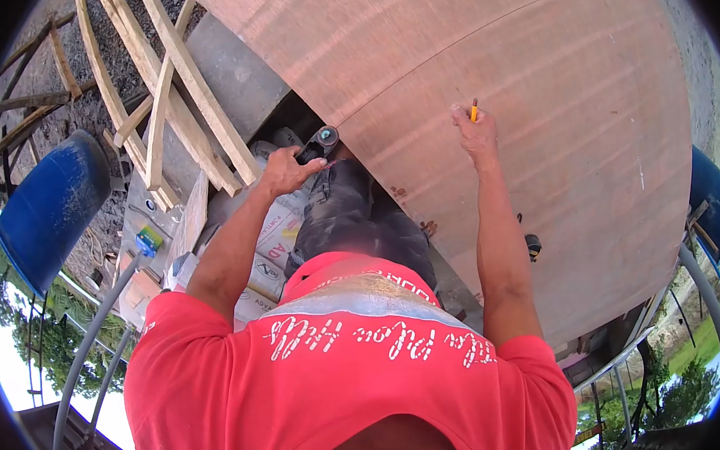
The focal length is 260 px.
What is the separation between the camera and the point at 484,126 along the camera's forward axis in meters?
0.359

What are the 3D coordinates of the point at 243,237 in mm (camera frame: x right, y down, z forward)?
(-180, 19, 368)

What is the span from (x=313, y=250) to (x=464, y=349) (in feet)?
1.171

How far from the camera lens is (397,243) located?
1.756ft

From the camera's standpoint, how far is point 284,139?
2.941ft

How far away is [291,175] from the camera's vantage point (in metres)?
0.437

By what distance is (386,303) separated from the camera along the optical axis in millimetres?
243

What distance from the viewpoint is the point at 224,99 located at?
1.802 ft

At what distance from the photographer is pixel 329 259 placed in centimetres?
45.7

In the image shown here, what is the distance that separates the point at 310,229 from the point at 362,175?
0.247 metres

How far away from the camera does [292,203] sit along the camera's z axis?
0.716m

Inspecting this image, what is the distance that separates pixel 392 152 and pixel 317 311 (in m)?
0.431

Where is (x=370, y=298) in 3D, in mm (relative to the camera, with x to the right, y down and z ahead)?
(10, 73, 249)

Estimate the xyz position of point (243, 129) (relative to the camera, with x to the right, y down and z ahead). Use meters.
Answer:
(-0.313, -0.257, 0.604)

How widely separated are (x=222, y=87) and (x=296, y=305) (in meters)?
0.604

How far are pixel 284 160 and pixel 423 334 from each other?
372mm

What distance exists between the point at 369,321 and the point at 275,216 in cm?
58.0

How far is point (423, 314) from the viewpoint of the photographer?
0.764 feet
